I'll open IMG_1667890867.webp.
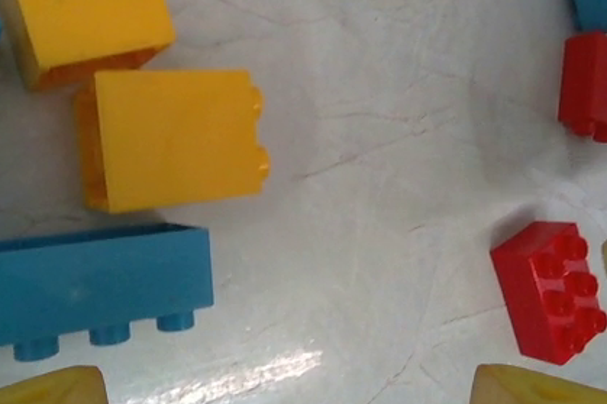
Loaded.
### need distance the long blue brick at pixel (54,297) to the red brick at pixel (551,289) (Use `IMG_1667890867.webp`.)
7.2 inches

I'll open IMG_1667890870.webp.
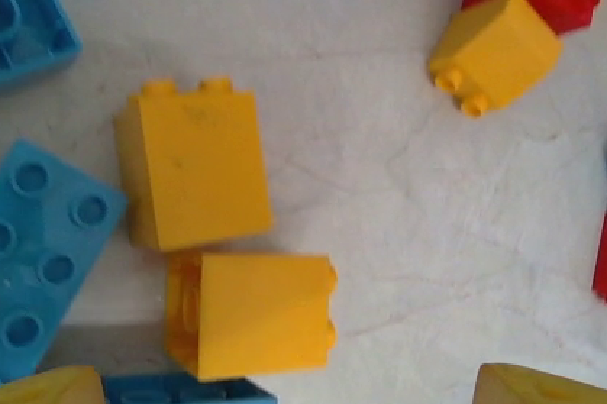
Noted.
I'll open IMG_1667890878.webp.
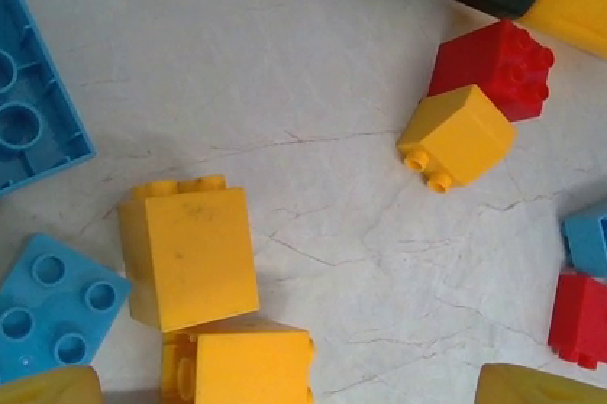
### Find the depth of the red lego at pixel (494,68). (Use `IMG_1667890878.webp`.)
9.1 inches

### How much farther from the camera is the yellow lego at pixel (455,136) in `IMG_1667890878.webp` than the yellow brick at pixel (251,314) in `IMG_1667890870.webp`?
3.4 inches

